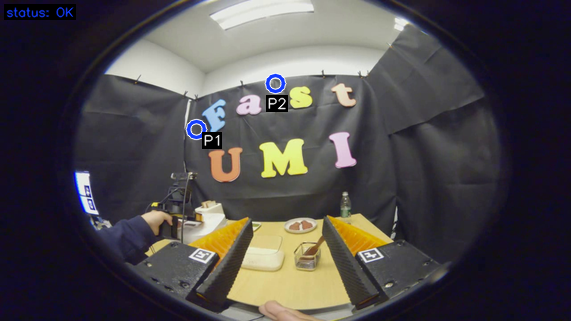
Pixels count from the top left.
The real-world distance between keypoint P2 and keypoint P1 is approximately 914 millimetres.
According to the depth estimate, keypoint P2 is 1151 millimetres from the camera.
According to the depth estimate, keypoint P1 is 1170 millimetres from the camera.
